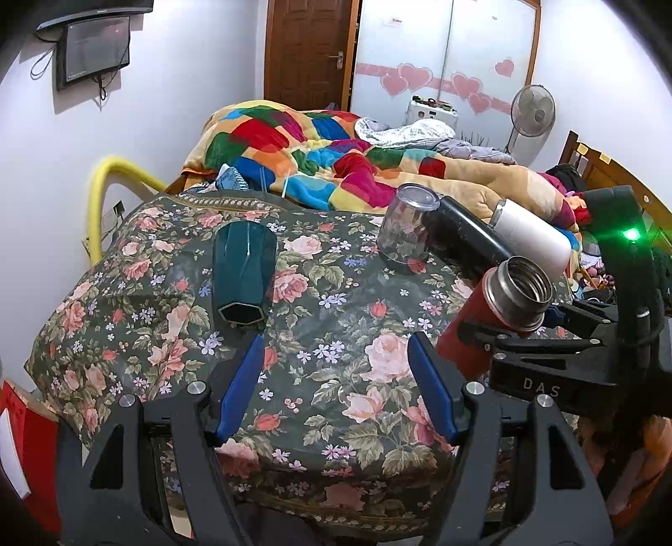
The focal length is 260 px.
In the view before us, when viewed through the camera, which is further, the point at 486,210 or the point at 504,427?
the point at 486,210

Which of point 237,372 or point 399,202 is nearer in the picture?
point 237,372

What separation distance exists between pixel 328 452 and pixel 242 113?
0.900m

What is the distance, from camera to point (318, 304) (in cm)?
27.0

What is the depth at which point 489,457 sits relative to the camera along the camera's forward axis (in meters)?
0.045

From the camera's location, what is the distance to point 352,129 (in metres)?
0.927

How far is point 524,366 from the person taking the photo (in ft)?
0.314

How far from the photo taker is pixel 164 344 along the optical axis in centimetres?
26.4

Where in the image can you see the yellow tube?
(101, 185)

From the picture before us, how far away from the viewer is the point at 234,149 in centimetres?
60.8

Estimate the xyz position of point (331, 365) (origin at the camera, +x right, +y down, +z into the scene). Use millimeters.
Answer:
(-5, 86, 223)

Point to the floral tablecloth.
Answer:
(336,303)

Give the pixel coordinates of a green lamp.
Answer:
(631, 234)

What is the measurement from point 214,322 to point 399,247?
0.227m

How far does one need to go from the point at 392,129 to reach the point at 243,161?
64.8cm

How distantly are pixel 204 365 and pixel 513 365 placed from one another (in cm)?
24.5

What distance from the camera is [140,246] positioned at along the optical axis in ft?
1.141

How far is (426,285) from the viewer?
0.294 meters

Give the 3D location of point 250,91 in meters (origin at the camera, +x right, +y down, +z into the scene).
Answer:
(-0.881, -1.825, 2.064)

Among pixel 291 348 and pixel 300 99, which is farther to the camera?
pixel 300 99
